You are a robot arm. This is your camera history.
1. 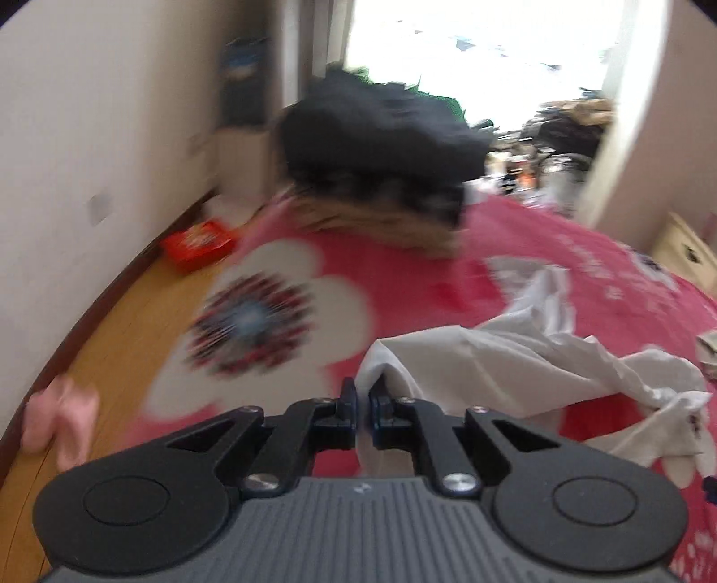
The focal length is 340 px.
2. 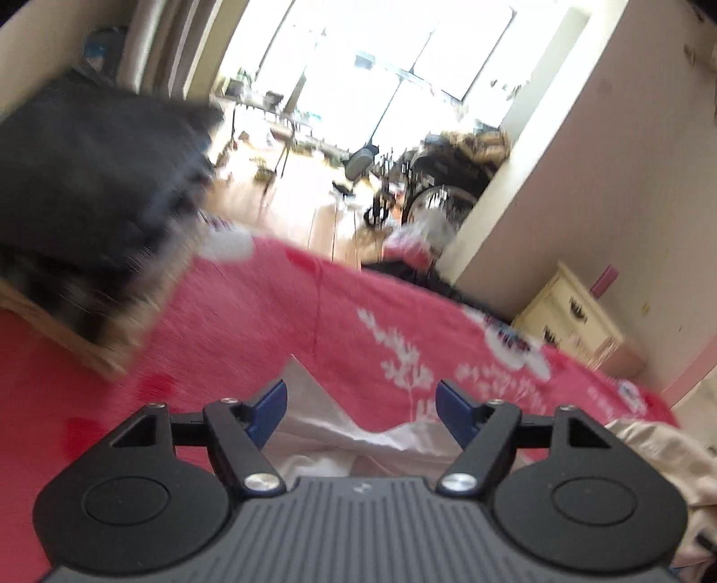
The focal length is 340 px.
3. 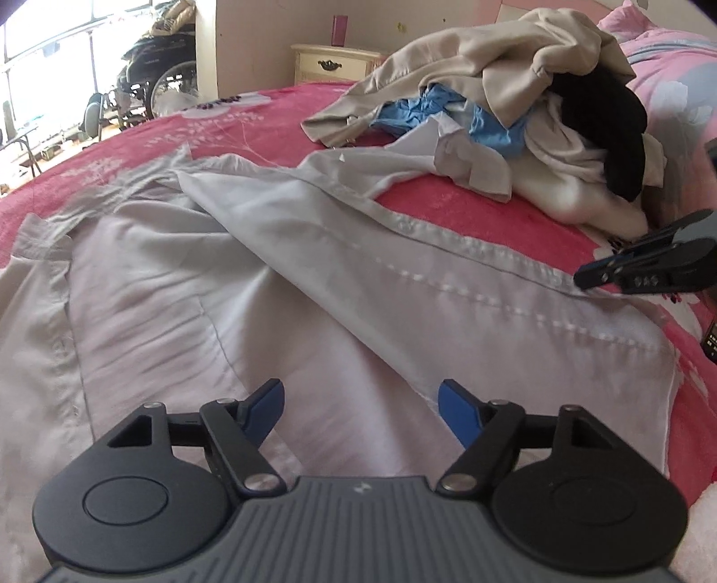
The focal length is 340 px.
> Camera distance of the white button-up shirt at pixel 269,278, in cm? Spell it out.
twenty-one centimetres
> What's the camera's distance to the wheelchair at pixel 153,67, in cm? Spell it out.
one hundred twenty-five centimetres
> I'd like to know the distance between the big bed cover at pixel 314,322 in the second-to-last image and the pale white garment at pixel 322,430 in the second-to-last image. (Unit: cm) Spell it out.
sixteen centimetres
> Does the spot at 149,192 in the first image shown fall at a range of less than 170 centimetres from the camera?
yep
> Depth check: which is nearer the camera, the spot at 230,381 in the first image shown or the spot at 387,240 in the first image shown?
the spot at 230,381 in the first image shown
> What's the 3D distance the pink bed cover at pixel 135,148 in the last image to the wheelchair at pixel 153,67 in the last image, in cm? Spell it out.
one hundred sixty centimetres
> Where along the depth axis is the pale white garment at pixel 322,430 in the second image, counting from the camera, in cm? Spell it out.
twenty-nine centimetres
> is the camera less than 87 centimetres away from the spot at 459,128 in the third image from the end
yep
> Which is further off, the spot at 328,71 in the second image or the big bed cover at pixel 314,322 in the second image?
the spot at 328,71 in the second image
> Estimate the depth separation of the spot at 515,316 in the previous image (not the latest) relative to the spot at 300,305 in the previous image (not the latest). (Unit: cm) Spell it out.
one hundred twenty-four centimetres
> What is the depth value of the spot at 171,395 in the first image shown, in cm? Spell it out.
twenty-four centimetres
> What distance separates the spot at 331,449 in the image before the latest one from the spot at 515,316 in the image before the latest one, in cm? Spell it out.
one hundred sixty-two centimetres
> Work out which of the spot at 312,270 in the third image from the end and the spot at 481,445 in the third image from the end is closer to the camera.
the spot at 481,445 in the third image from the end
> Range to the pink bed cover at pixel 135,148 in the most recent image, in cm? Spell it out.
forty centimetres
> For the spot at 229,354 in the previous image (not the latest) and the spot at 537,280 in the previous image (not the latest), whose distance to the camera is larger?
the spot at 537,280 in the previous image (not the latest)
